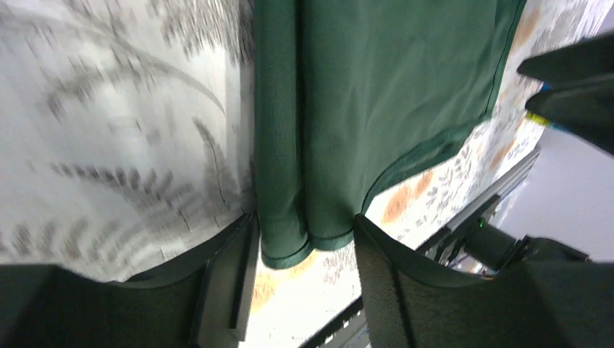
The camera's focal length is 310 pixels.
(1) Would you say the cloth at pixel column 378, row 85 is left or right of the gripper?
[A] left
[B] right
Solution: [B] right
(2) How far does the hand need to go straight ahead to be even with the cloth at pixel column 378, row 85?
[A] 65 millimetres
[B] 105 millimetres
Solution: [A] 65 millimetres
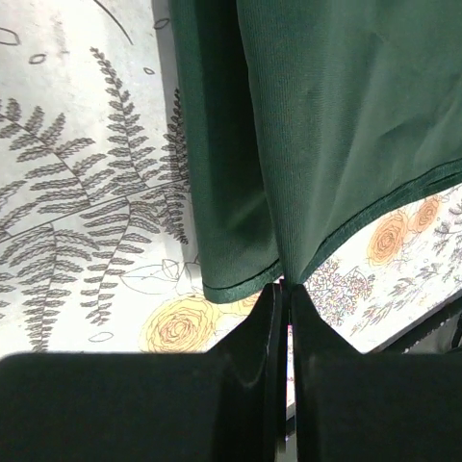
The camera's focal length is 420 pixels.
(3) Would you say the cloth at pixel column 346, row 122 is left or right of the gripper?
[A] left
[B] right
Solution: [B] right
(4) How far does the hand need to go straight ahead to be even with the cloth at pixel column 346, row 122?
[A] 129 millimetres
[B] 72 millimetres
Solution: [B] 72 millimetres
